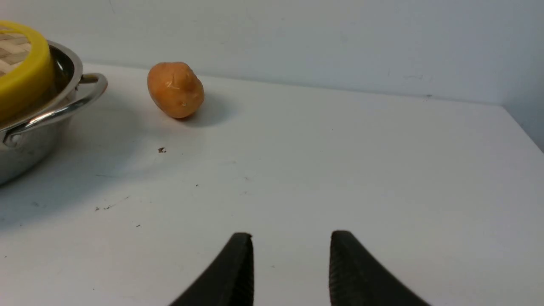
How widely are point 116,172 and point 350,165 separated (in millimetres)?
242

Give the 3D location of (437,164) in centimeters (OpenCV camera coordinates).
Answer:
(17.6, 0.5, 43.2)

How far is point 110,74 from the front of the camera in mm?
567

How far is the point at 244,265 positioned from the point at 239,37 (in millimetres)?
503

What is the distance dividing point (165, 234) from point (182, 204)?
0.125 ft

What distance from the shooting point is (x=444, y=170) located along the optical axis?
423 mm

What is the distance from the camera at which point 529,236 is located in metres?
0.349

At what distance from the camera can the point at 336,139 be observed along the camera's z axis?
18.14 inches

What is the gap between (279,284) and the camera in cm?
28.8

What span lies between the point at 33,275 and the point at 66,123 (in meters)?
0.178

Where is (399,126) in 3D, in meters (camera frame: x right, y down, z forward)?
(0.154, -0.044, 0.499)

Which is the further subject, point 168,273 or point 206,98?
point 206,98

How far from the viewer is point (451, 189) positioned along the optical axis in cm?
39.6

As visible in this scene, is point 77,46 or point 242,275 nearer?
point 242,275

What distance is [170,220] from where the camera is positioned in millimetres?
335

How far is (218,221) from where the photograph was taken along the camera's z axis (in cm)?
33.8

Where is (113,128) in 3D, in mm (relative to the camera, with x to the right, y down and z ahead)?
(-194, -37, 449)

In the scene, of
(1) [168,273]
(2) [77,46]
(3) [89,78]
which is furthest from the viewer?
(2) [77,46]

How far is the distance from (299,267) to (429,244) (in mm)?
117

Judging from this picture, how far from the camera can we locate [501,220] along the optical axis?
36.3 centimetres

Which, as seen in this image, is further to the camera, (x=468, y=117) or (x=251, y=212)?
(x=468, y=117)

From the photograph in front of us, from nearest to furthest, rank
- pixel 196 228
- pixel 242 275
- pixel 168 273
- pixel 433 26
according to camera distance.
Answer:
pixel 242 275
pixel 168 273
pixel 196 228
pixel 433 26

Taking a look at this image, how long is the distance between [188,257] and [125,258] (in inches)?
1.90
